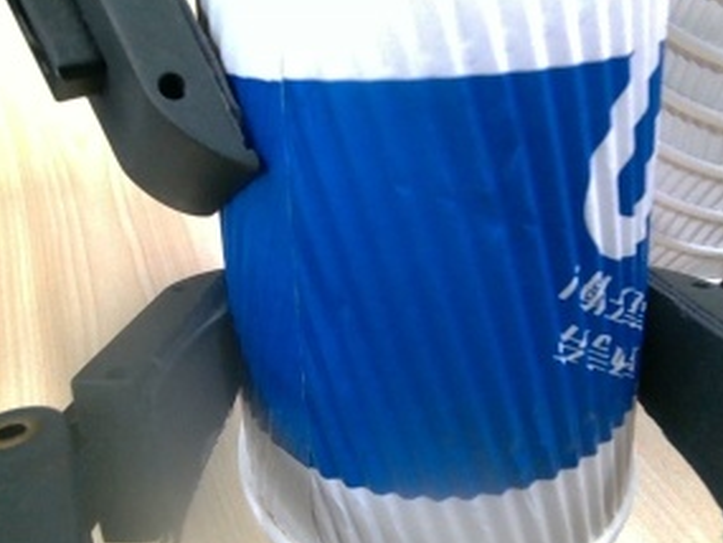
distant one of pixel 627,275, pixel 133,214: Pixel 133,214.
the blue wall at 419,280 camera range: 59 millimetres.
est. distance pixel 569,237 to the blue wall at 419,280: 17 millimetres.
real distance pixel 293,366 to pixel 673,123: 132 millimetres.
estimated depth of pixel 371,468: 68 millimetres.
